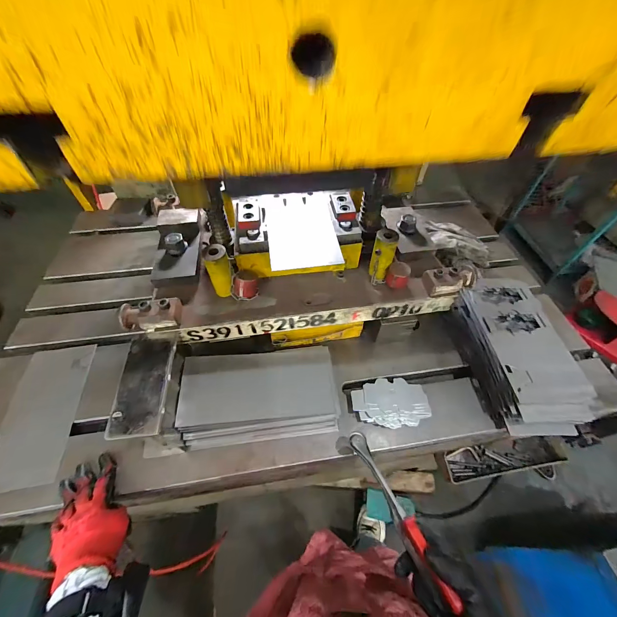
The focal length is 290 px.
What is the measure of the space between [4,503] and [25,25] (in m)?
0.634

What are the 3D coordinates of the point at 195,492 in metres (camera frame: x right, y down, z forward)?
(-0.196, 0.319, 0.523)

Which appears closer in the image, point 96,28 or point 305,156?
point 96,28

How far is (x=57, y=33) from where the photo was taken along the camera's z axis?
0.404 feet

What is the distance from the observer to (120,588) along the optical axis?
370mm

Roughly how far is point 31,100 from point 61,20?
0.135 feet

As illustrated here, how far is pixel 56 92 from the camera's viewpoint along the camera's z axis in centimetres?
13.9

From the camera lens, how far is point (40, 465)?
498mm

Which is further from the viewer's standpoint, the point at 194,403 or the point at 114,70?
the point at 194,403

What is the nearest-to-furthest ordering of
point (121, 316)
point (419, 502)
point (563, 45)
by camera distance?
point (563, 45) < point (121, 316) < point (419, 502)

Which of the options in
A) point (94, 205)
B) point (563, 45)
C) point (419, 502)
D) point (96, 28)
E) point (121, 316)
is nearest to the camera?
point (96, 28)

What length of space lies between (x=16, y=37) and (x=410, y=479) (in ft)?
4.792

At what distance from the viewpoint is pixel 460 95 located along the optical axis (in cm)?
15.9

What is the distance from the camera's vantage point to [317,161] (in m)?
0.181

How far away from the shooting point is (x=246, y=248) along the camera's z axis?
1.666 ft

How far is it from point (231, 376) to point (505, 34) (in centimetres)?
50.7

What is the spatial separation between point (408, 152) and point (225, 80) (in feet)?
0.379

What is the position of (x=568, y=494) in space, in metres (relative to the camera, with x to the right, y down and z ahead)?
(1.176, 0.838, 1.296)

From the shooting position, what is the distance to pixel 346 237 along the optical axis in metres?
0.529

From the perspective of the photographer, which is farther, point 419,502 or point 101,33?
point 419,502

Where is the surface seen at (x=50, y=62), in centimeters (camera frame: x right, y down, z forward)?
(-11.5, -11.0, 13.1)

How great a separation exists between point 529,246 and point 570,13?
109.75 inches

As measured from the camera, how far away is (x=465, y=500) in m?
1.342
